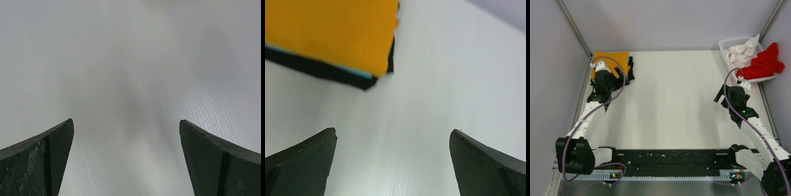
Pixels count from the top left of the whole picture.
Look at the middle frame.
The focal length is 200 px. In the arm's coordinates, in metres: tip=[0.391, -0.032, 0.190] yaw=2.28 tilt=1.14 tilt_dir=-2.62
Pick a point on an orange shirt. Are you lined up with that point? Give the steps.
Orange shirt: pixel (299, 28)
Going straight down, the gripper lands at: (349, 145)
Offset right in the picture ~ -0.085 m
Offset up in the picture ~ 0.151 m
Picture right, in the arm's axes = (cos(yaw), sin(yaw)) = (cos(2.28), sin(2.28)) = (-0.651, 0.759)
Picture up, in the arm's axes = (-sin(yaw), cos(yaw)) = (-0.759, -0.651)
Move = offset right * picture right + offset up * picture up = -0.085 * (-0.651, 0.759) + 0.151 * (-0.759, -0.651) = (-0.059, -0.163) m
Target = tip + move = (0.391, -0.032) + (-0.059, -0.163) = (0.332, -0.195) m
Length of the move = sqrt((-0.059)**2 + (-0.163)**2) = 0.173 m
Lined up (within 0.02 m)? 0.173 >= 0.02, so no
